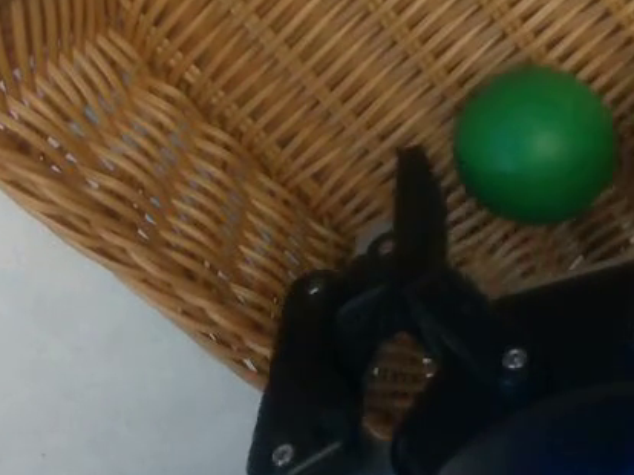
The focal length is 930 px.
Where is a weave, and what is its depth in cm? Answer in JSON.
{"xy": [181, 62], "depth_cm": 26.5}
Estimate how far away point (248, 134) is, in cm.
27.7
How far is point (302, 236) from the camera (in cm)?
28.7
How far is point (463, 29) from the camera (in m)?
0.26
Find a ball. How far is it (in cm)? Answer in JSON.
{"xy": [536, 141], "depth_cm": 23.3}
